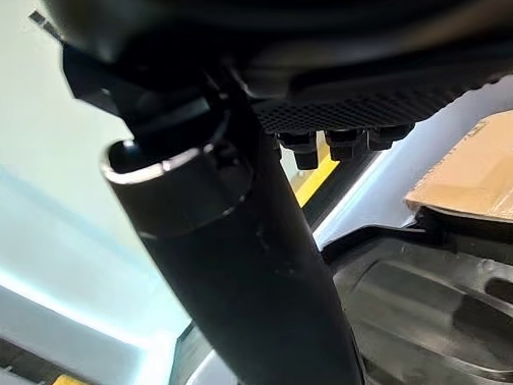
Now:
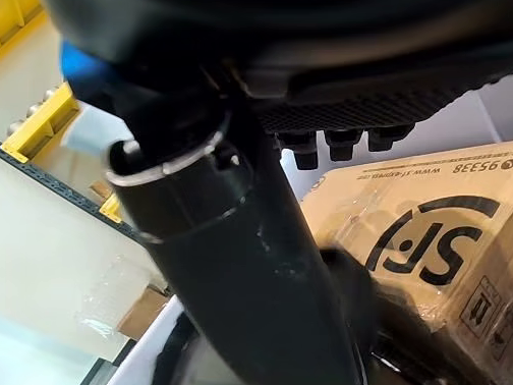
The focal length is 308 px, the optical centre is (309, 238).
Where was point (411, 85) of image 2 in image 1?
on the gripper
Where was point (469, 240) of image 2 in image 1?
out of view
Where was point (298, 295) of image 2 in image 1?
on the gripper
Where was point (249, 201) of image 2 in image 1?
on the gripper
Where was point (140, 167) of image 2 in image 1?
on the gripper
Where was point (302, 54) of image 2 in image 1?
on the gripper
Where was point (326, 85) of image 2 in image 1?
on the gripper
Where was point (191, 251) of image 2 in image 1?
on the gripper
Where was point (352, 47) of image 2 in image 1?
on the gripper
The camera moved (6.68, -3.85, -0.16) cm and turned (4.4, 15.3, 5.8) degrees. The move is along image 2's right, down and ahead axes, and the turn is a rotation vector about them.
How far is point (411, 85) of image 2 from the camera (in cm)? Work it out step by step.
In image 1: it moves with the camera, so can't triangulate
Depth by eye: about 5.5 cm
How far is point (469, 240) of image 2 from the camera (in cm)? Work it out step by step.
In image 1: out of view, so can't triangulate
Depth by eye: about 19.1 cm
